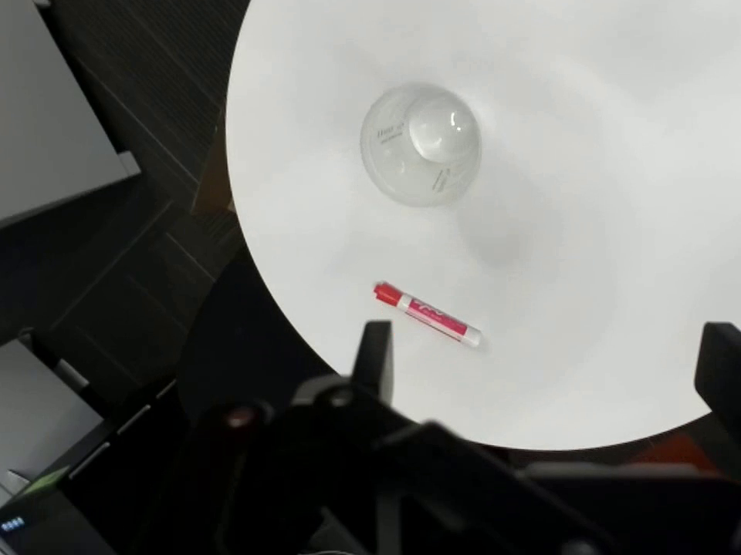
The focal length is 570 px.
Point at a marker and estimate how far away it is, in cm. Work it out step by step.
Pixel: (432, 317)
Edges: (374, 287), (480, 342)
Span in pixels = √((480 − 374)² + (342 − 287)²) = 119 px
Actual span ≈ 12.2 cm
Depth = focal length × actual span ÷ span in pixels = 570 × 12.2 ÷ 119 = 58.4 cm
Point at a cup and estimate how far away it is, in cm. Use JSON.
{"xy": [420, 146], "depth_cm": 52.5}
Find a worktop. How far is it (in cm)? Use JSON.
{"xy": [672, 155], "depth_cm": 50.1}
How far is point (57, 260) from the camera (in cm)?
147.5
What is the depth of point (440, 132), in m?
0.52
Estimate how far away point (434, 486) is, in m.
0.08
